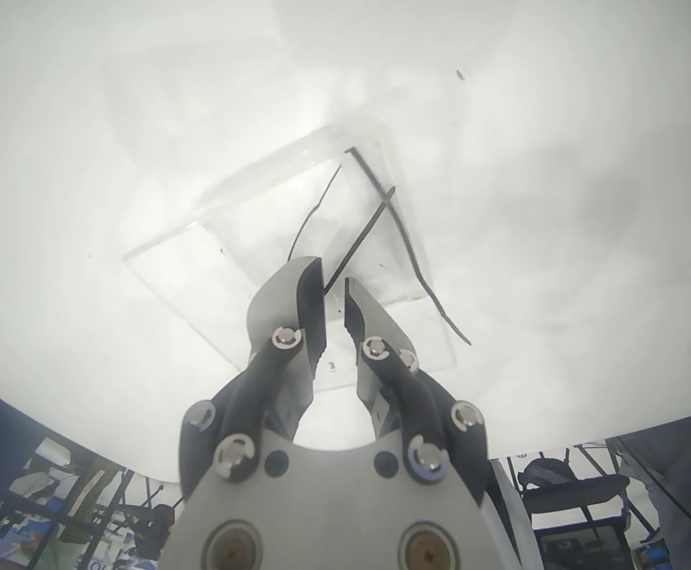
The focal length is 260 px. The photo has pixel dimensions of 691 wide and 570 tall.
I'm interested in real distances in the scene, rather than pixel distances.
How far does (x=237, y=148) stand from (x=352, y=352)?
0.133 m

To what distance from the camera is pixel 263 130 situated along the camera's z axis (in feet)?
0.326

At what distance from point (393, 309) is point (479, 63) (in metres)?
0.112

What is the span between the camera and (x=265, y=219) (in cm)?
12.2

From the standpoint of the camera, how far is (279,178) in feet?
0.360

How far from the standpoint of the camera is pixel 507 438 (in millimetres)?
228

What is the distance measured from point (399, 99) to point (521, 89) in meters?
0.042

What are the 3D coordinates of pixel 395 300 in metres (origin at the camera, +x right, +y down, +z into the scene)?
(0.034, 0.009, 0.144)

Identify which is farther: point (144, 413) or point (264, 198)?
point (144, 413)

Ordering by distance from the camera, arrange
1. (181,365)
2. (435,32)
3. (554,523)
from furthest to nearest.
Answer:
(554,523), (181,365), (435,32)

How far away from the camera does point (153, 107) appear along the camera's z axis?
0.097 m

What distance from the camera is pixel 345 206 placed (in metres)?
0.114

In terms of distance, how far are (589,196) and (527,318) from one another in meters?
0.070

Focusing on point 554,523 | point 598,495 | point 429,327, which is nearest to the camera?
point 429,327

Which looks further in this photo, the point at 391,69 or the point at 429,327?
the point at 429,327

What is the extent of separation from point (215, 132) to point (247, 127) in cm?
1.4

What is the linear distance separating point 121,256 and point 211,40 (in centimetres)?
12.1

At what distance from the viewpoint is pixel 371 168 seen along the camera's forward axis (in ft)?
0.340

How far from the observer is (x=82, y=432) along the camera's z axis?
0.336 metres

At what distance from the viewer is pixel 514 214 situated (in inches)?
4.26

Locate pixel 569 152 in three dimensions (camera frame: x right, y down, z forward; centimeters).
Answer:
(9.0, -5.0, 9.2)

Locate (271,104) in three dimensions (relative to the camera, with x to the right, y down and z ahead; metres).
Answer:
(-0.024, -0.067, 0.094)

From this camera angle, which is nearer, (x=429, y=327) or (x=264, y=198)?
(x=264, y=198)
